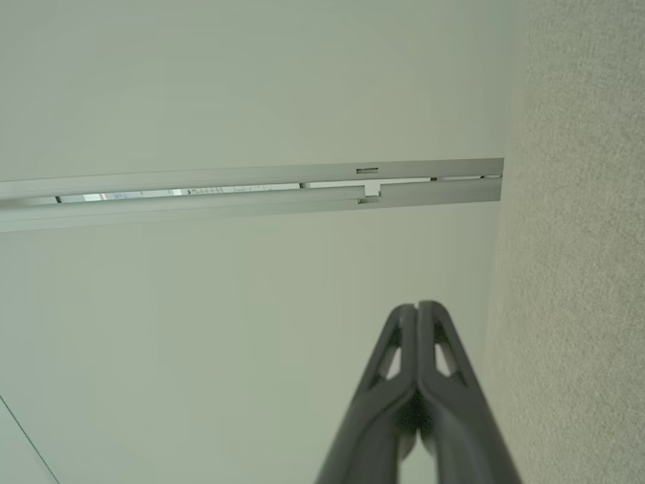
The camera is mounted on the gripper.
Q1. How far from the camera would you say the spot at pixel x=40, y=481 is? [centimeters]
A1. roughly 113.4cm

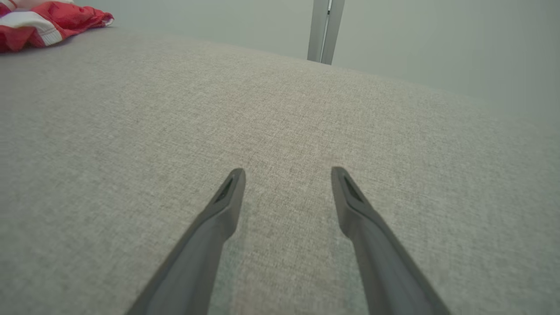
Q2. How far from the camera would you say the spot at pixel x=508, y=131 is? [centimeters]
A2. roughly 19.3cm

